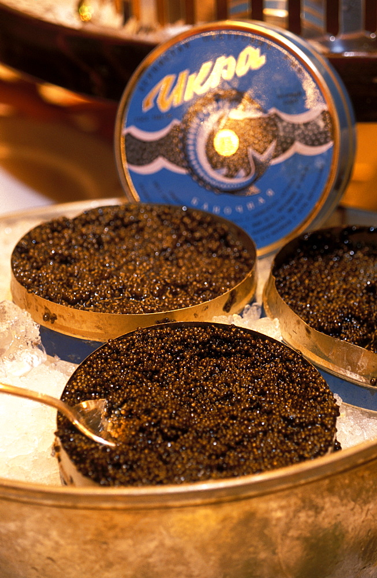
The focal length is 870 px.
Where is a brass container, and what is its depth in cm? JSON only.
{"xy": [105, 326], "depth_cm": 50.8}
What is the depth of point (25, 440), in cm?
47.9
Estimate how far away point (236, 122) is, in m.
0.61
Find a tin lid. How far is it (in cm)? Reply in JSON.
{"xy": [238, 129], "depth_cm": 61.2}
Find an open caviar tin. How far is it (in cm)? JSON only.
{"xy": [195, 407], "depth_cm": 45.2}
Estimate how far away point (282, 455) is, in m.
0.42
